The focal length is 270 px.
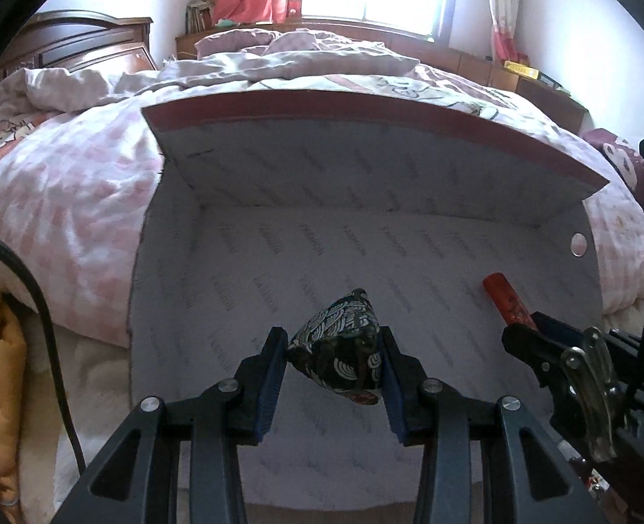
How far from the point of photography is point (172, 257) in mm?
131

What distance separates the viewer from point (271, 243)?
16.3 centimetres

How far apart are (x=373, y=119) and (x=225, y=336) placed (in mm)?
134

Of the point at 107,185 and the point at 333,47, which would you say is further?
the point at 333,47

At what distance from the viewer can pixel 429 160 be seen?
0.404 feet

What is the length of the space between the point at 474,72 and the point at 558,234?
2376 mm

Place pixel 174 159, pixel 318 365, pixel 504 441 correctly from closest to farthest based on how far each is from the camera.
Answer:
pixel 504 441
pixel 318 365
pixel 174 159

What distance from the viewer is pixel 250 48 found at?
71.5cm

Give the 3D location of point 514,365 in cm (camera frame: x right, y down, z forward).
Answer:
(13.4, 7.3, 14.5)

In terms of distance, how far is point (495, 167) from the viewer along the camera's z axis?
0.120m

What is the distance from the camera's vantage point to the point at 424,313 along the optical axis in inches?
6.08

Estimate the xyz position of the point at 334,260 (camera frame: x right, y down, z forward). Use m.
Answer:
(0.008, -0.001, 0.162)

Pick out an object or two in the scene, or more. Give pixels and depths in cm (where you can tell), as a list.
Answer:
- patterned pouch [338, 356]: 8.9 cm
- black cable [44, 321]
- open box [244, 250]: 16.0 cm

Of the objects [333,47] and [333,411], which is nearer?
[333,411]

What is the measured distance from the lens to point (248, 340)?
0.144 m

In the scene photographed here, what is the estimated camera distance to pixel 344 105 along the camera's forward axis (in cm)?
9.4

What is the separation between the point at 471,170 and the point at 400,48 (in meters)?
2.212

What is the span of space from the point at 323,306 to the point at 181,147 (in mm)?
113
